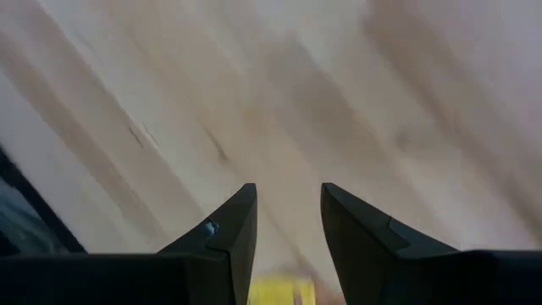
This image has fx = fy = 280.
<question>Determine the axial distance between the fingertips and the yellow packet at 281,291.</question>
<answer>5.9 centimetres</answer>
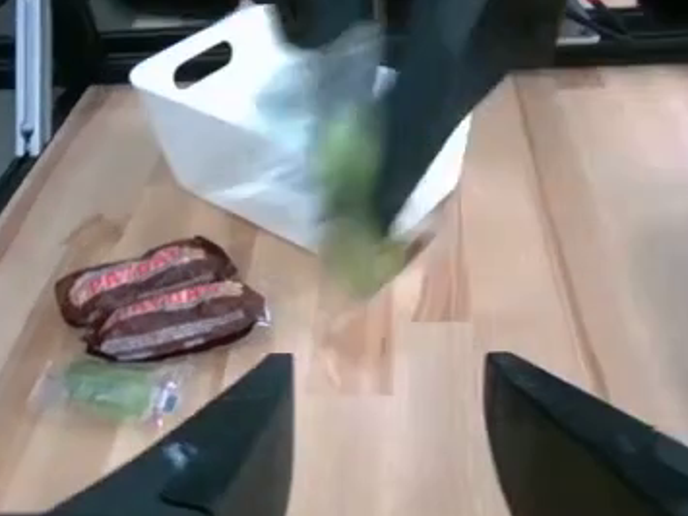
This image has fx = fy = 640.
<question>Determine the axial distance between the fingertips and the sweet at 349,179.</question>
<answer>2.1 centimetres</answer>
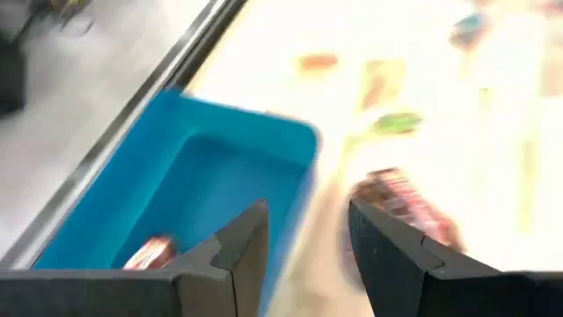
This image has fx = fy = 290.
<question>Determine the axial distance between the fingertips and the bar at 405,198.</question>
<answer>12.2 centimetres</answer>
